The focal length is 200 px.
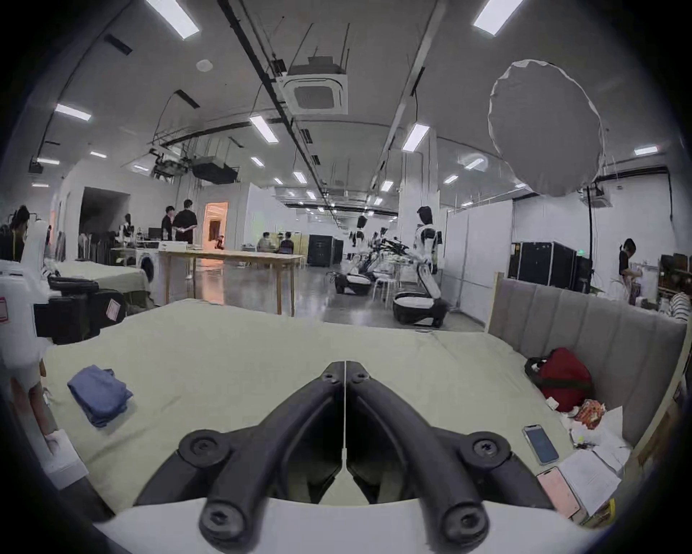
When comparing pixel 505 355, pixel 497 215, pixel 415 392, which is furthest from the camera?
pixel 497 215

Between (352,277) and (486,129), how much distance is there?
5.72 metres

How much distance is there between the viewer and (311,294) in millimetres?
3857

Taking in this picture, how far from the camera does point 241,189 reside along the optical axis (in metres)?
6.21

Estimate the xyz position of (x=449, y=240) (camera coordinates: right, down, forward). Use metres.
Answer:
(1.999, -0.721, 3.595)

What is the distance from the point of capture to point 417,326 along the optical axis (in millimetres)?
2387

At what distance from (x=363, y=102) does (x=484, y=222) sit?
4362 millimetres

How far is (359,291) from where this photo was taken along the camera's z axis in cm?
387.5

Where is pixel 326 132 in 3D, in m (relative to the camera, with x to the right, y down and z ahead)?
(-0.661, -4.942, 5.836)

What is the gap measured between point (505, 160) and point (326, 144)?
725.2cm

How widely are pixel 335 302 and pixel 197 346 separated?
2.81m

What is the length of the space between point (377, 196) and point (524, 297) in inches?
313.98

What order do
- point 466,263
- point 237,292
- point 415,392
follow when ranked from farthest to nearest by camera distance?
1. point 237,292
2. point 466,263
3. point 415,392

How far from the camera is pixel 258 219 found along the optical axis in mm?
7138

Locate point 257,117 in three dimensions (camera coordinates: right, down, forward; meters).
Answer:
(-1.732, -3.130, 2.973)

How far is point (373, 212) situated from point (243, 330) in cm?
803.6

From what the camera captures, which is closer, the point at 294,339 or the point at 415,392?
the point at 415,392

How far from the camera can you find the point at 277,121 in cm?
347.3

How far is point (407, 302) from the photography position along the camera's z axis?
246.1 cm

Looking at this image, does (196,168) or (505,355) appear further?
(196,168)

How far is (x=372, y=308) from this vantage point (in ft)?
10.24

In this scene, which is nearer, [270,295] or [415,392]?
[415,392]

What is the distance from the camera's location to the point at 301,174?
6.80m
